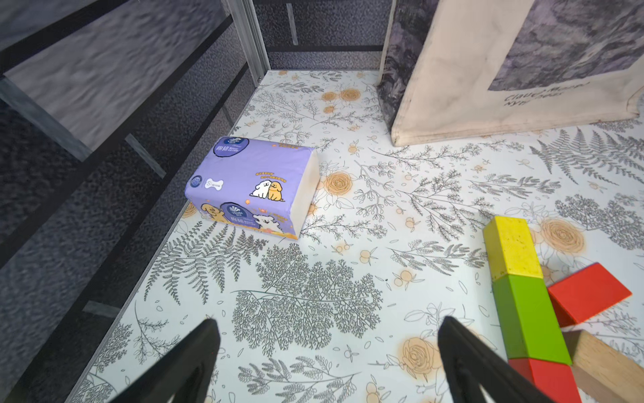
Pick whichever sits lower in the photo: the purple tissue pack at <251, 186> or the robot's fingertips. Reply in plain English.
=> In the photo, the robot's fingertips appear lower than the purple tissue pack at <251, 186>.
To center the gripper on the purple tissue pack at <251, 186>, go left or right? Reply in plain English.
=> To center on the purple tissue pack at <251, 186>, the arm must translate left.
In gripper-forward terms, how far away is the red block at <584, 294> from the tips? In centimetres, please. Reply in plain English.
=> Looking down the gripper's axis, the fingertips are behind the red block at <584, 294> by 7.4 centimetres.
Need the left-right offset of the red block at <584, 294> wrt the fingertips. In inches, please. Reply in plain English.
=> The arm's lateral step to align the jaws with the red block at <584, 294> is 8.7 inches right.
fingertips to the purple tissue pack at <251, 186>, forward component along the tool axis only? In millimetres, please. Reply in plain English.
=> The approach-axis offset between the TCP and the purple tissue pack at <251, 186> is 164 millimetres.
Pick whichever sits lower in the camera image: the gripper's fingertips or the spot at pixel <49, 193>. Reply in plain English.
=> In the camera image, the gripper's fingertips appear lower than the spot at pixel <49, 193>.
